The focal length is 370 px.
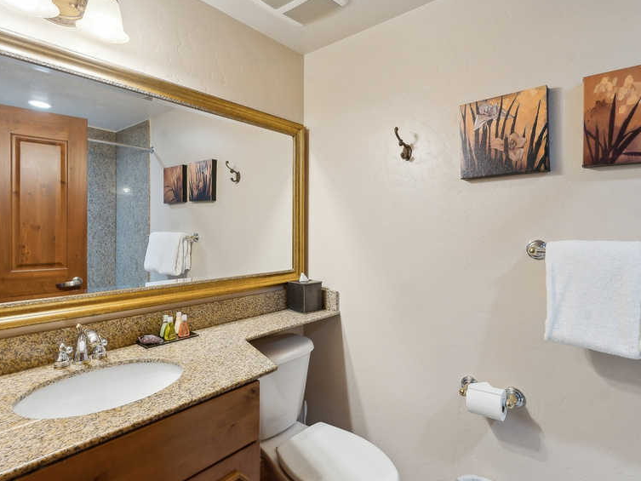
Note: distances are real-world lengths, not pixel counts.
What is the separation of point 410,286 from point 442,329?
226 mm

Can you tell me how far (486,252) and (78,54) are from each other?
5.39 feet

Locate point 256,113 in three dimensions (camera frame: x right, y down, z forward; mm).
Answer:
(-313, -621, 1802)

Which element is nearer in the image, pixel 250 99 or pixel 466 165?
pixel 466 165

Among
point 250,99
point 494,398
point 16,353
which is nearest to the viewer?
point 16,353

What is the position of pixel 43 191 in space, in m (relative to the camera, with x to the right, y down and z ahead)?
(-0.90, -0.16, 1.18)

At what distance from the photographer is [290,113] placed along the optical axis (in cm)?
200

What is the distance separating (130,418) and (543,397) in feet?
4.53

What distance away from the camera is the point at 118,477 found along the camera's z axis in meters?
0.83

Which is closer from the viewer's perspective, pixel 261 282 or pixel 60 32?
pixel 60 32

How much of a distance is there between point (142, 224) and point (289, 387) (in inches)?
37.0

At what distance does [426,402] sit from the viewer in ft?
5.45

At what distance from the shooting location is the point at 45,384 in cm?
105

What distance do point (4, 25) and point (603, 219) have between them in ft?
6.51

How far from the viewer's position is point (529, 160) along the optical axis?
53.5 inches

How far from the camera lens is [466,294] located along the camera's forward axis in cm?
154

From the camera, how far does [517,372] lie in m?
1.43

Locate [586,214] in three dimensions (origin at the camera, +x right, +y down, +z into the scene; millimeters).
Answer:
(914, -91, 1286)

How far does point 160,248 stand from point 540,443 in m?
1.64

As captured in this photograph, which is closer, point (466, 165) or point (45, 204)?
point (45, 204)

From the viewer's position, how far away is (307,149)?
6.78 ft

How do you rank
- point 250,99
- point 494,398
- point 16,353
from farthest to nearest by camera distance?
point 250,99
point 494,398
point 16,353

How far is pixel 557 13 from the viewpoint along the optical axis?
133 centimetres
